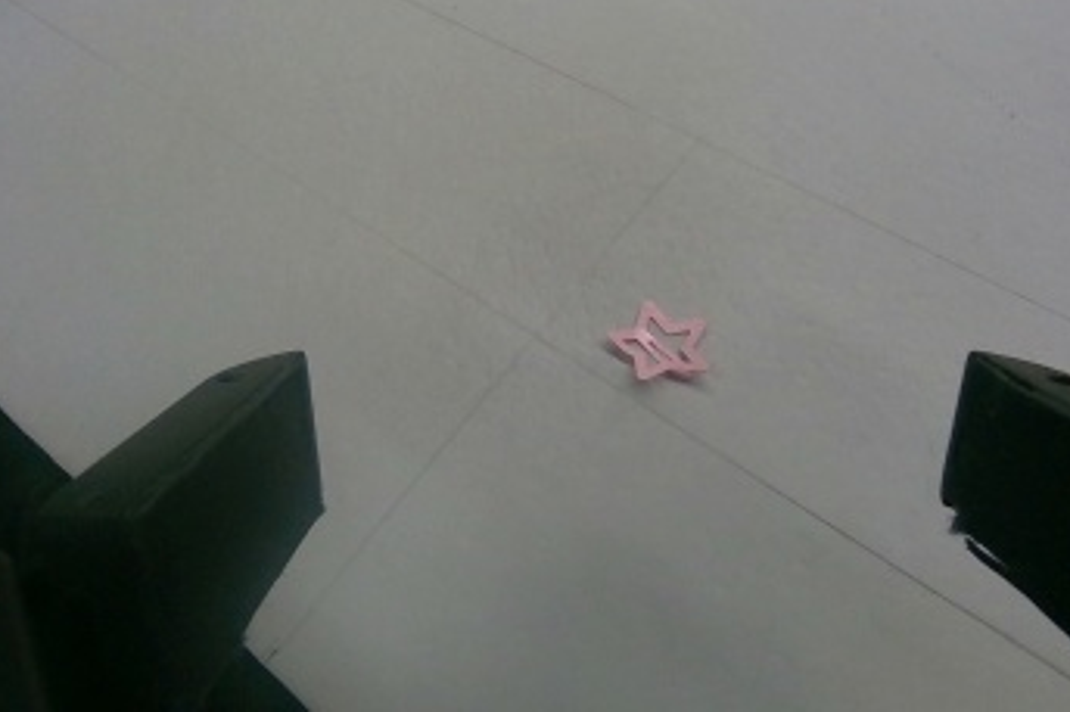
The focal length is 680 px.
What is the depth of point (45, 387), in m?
0.201
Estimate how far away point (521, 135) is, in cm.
23.7
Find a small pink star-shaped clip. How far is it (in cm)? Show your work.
Pixel: (657, 362)
Endpoints: (611, 340), (698, 340)
Span in the image = 698 - 611 = 87 px
True span: about 2.5 cm
Distance = focal length * true span / span in the image = 680 * 2.5 / 87 = 19.5 cm
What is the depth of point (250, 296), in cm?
21.2
